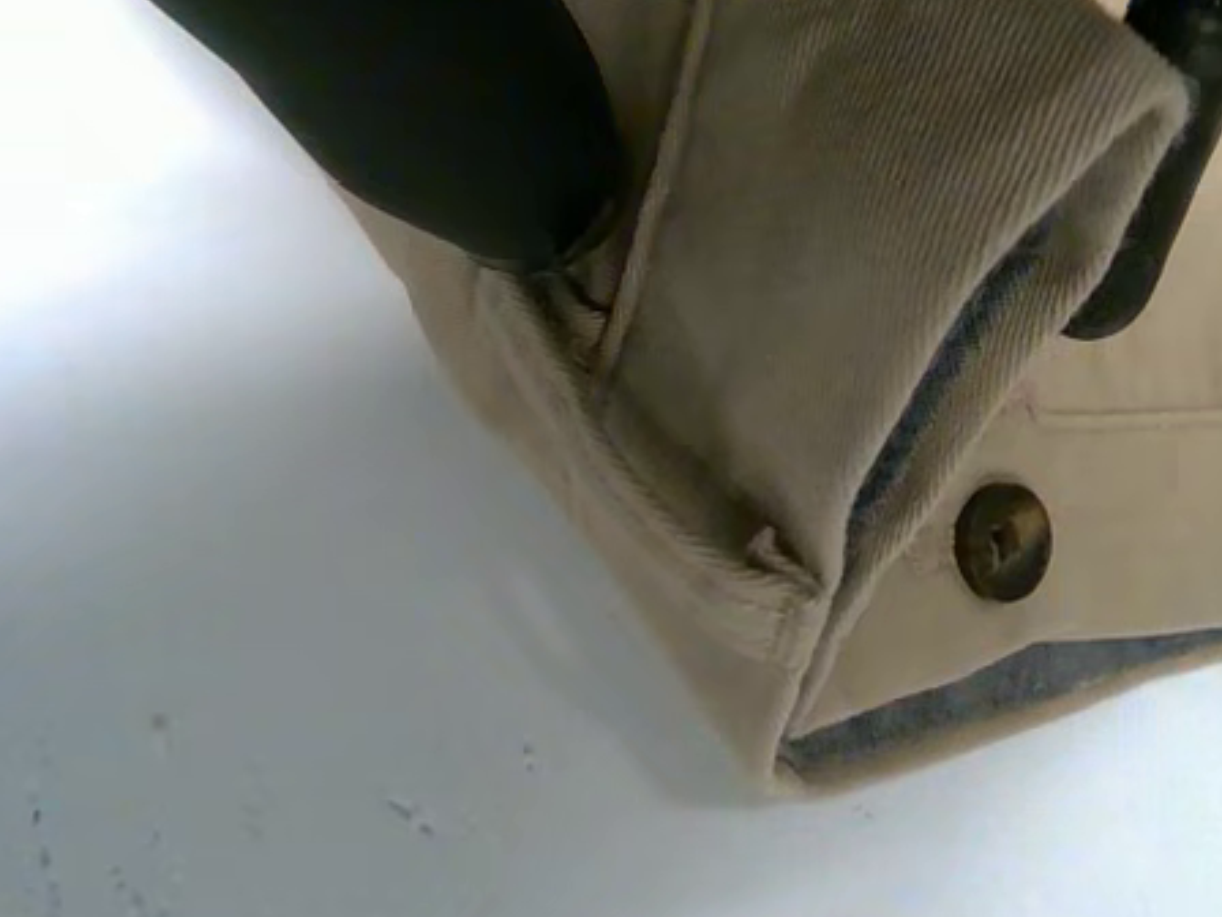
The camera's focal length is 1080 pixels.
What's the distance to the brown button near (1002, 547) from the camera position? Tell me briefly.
The z-distance from the camera to the brown button near (1002, 547) is 17.4 centimeters.
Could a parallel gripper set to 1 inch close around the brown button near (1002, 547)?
Yes.
